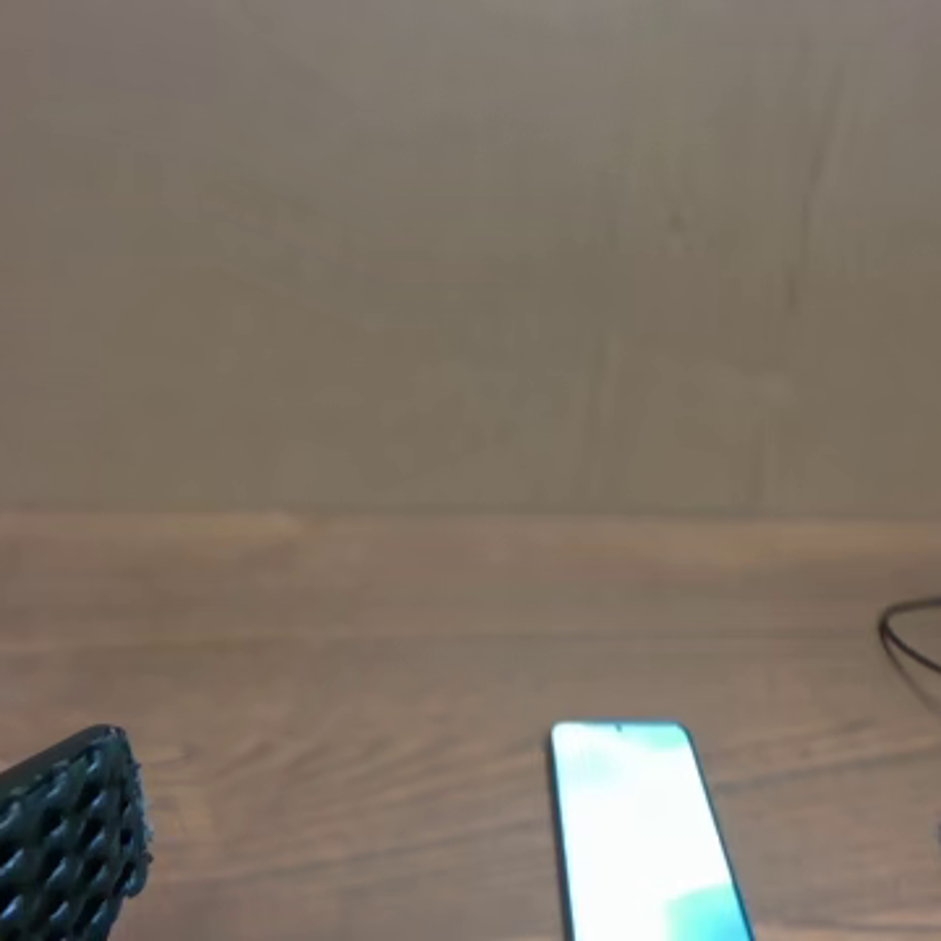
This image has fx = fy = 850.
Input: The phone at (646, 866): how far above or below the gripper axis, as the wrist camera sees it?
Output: 0.245 meters down.
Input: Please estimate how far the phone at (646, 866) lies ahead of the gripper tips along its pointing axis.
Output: Approximately 0.186 meters.
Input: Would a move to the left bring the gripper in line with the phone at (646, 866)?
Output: No.
